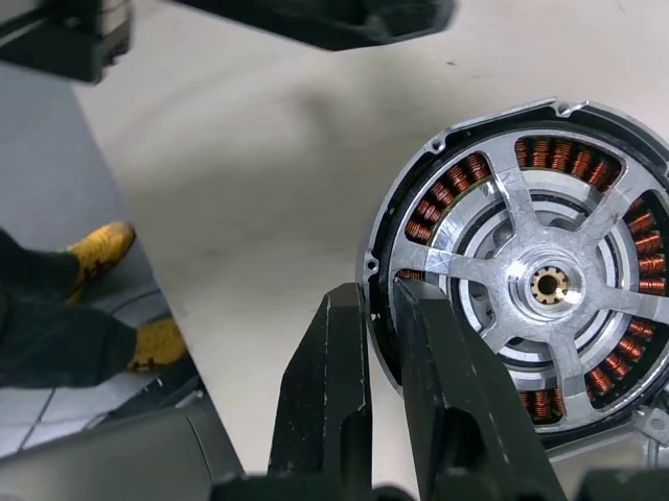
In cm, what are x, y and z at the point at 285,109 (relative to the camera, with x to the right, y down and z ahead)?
(-1.8, -6.2, 17.8)

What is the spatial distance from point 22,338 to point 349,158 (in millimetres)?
597

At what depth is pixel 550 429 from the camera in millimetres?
96

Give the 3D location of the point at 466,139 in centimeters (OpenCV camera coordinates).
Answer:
(3.5, -2.8, 10.4)

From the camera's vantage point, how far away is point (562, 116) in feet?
0.324

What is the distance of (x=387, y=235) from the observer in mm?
106

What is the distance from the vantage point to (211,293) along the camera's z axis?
0.158m

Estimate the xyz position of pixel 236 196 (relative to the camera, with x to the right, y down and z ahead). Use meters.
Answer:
(-0.037, -0.022, 0.168)

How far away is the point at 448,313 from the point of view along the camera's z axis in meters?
0.079

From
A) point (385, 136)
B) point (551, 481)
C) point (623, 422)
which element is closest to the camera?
point (551, 481)

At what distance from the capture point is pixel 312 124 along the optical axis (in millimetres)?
174

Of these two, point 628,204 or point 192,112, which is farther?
point 192,112

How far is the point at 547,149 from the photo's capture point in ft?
0.338

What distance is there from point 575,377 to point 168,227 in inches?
5.87

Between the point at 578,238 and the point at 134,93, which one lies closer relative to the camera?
the point at 578,238

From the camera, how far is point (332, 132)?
0.562 ft

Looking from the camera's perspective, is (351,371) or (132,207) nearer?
(351,371)

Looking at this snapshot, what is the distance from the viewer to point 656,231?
0.100m

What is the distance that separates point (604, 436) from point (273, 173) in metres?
0.137

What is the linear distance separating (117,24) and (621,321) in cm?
12.7

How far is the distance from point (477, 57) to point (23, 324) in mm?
642

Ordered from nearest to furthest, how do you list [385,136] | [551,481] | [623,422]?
[551,481] < [623,422] < [385,136]

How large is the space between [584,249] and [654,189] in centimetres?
2.1
